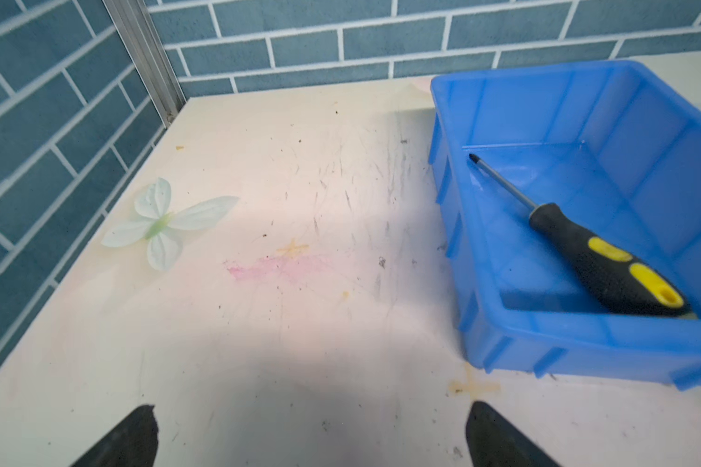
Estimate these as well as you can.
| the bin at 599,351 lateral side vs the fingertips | Right. |
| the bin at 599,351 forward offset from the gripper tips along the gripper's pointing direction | 0.020 metres. |
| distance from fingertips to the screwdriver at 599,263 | 0.173 metres. |
